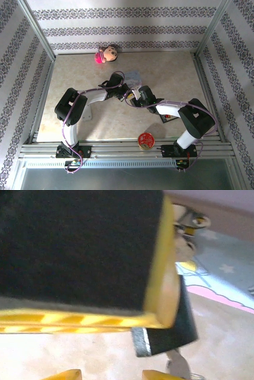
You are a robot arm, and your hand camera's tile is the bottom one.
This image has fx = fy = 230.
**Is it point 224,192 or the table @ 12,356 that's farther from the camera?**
The table @ 12,356.

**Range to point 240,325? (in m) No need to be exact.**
Roughly 0.14 m.

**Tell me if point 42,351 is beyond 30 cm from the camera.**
No.

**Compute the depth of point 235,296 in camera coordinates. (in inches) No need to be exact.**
Roughly 5 in.

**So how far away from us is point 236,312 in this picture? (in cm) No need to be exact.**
Roughly 15 cm.

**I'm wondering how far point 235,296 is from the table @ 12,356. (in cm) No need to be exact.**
Roughly 14 cm.

